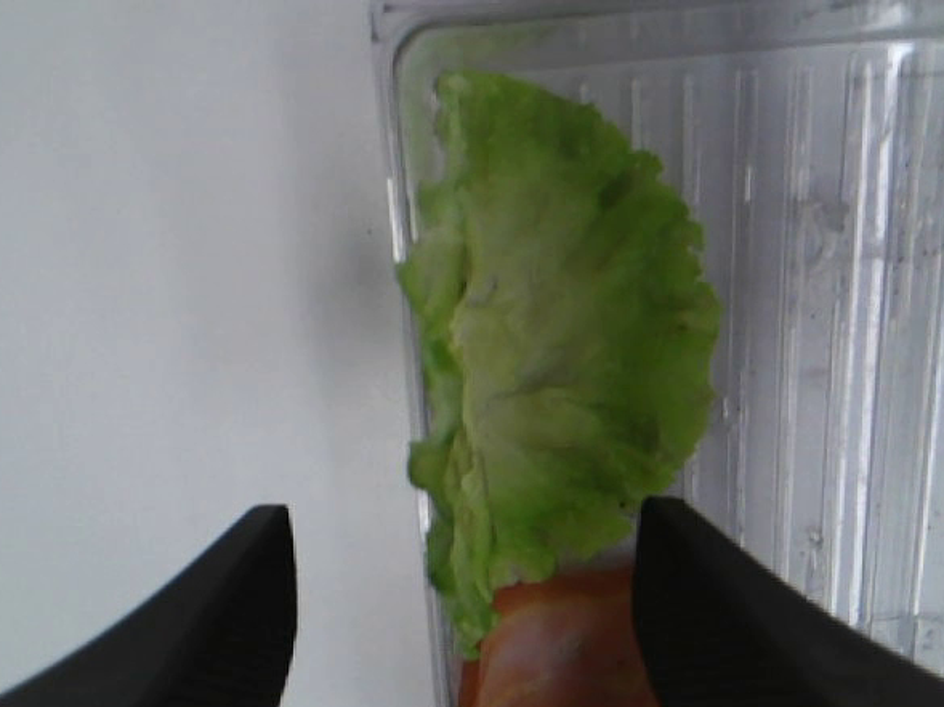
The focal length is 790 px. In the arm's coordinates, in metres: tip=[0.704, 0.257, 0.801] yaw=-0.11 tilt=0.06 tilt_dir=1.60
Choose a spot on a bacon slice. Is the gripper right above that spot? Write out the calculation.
Bacon slice: pixel (561, 666)
Where the gripper would land: (458, 411)
Error right in the image: about 0.029 m
Error up in the image: about -0.069 m
Image right, in the arm's axes = (cos(yaw), sin(yaw)) = (cos(-0.11), sin(-0.11)) = (0.994, -0.110)
Image up, in the arm's axes = (-sin(yaw), cos(yaw)) = (0.110, 0.994)
Move = error right * image right + error up * image up = 0.029 * (0.994, -0.110) + (-0.069) * (0.110, 0.994) = (0.021, -0.072) m
New position = tip + move = (0.704, 0.257) + (0.021, -0.072) = (0.725, 0.185) m
Distance to move = sqrt(0.021^2 + (-0.072)^2) = 0.075 m
Lined up (within 0.02 m)? 0.075 >= 0.02, so no
